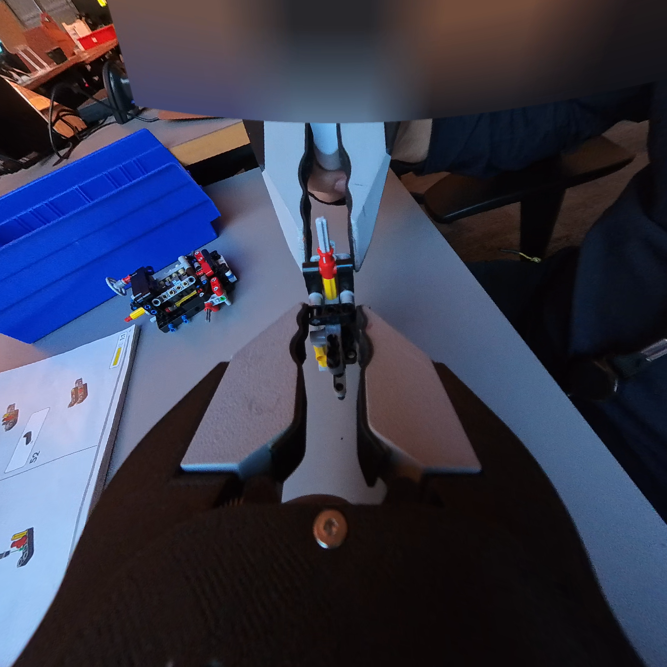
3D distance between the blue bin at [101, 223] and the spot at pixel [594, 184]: 1.783 m.
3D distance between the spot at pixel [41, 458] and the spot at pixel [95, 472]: 0.067 m.
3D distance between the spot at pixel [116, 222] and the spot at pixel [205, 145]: 0.238 m.
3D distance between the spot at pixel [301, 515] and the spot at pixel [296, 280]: 0.267 m.
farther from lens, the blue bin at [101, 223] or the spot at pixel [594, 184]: The spot at pixel [594, 184].
